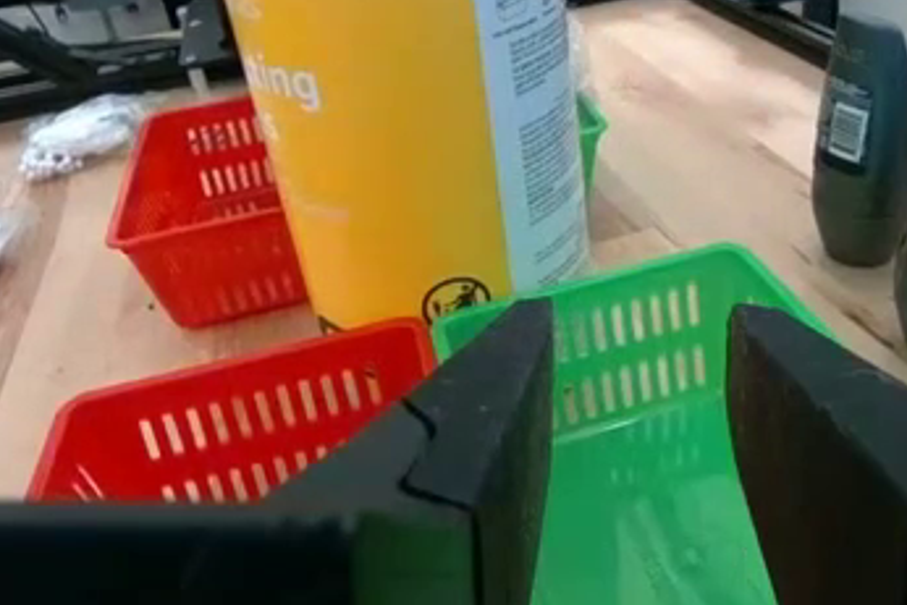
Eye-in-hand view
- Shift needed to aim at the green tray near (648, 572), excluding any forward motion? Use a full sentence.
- In the wrist camera view, aligning the jaws with the green tray near (648, 572) takes a move of 15 mm right and 140 mm down.
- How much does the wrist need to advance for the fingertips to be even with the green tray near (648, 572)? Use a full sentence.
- To be level with the green tray near (648, 572), the gripper must still advance 98 mm.
